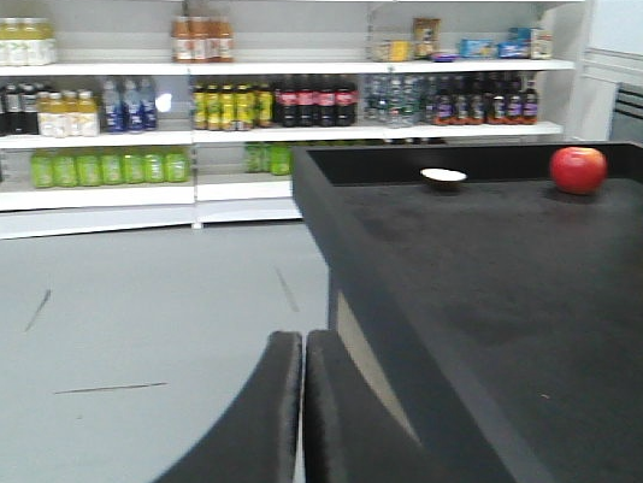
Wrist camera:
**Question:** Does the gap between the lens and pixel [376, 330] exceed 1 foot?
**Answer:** Yes.

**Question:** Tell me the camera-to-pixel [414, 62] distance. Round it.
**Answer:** Relative to the camera, pixel [414, 62] sits at a depth of 9 feet.

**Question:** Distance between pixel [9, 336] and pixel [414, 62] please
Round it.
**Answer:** Going straight from pixel [9, 336] to pixel [414, 62] covers 7 feet.

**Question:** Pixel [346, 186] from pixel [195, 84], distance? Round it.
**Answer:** As the crow flies, pixel [346, 186] to pixel [195, 84] is 6 feet.

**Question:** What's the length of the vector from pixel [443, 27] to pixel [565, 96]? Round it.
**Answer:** distance from pixel [443, 27] to pixel [565, 96] is roughly 2 feet

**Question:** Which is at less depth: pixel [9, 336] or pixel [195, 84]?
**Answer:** Between pixel [9, 336] and pixel [195, 84], the one more in the foreground is pixel [9, 336].

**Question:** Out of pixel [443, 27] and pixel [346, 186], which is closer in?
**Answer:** In the comparison between pixel [443, 27] and pixel [346, 186], the closer to the camera is pixel [346, 186].

